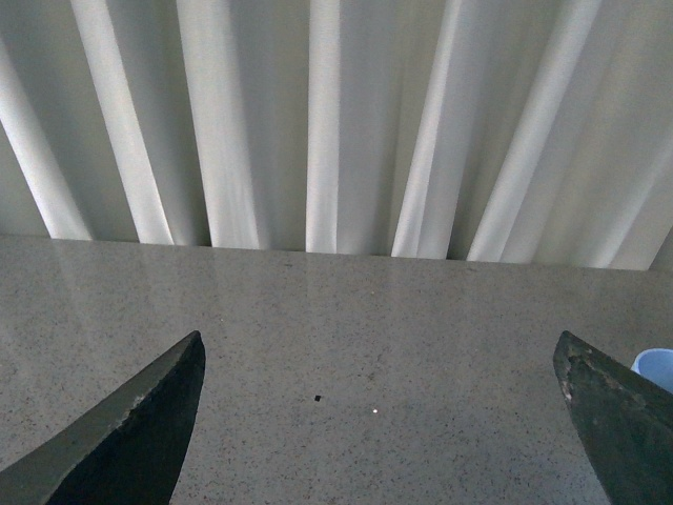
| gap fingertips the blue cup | 36.9 cm |
